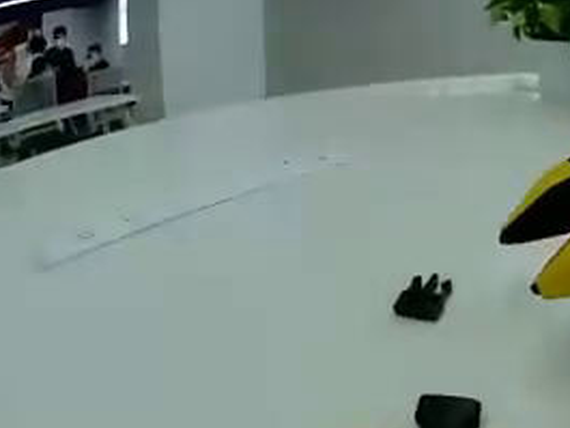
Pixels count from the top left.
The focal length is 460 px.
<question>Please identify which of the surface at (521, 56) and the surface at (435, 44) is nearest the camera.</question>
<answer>the surface at (521, 56)</answer>
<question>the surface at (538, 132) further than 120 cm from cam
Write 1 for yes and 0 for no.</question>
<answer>0</answer>
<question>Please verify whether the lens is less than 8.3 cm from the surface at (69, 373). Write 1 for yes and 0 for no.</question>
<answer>0</answer>
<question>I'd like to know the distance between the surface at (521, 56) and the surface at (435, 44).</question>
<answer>about 52 cm</answer>
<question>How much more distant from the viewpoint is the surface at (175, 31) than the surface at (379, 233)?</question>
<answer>about 185 cm</answer>
